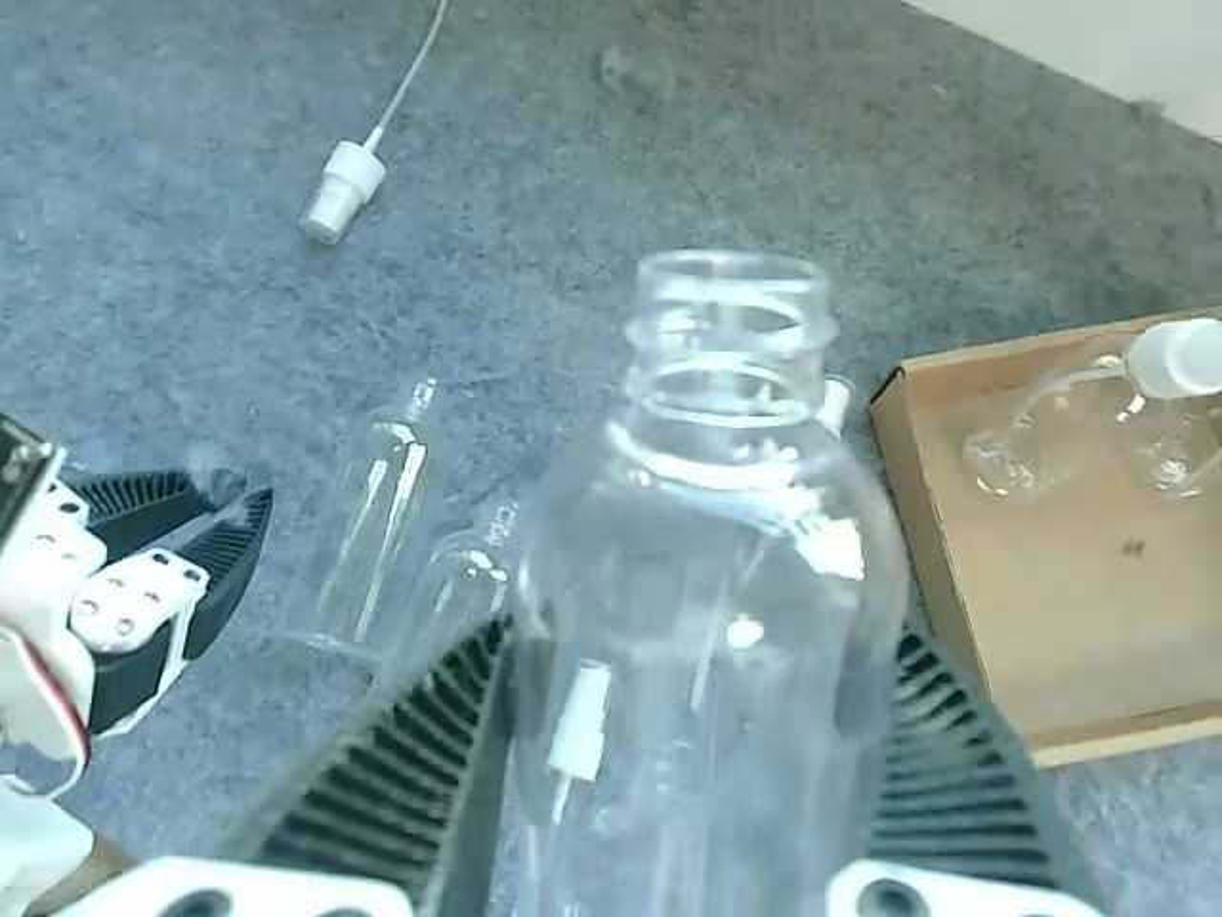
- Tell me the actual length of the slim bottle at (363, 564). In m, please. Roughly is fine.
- At full length, the slim bottle at (363, 564) measures close to 0.12 m.
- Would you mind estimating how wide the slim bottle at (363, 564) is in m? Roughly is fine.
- The estimated width of the slim bottle at (363, 564) is 0.04 m.
